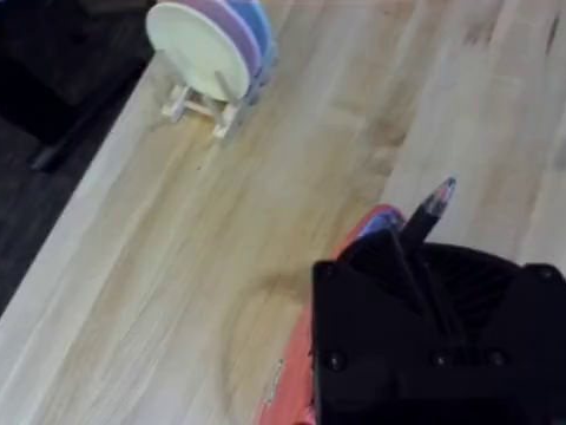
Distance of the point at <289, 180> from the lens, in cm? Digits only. 44.7
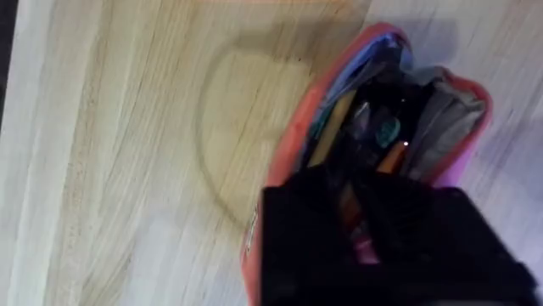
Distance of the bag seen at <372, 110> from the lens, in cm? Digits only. 22.3
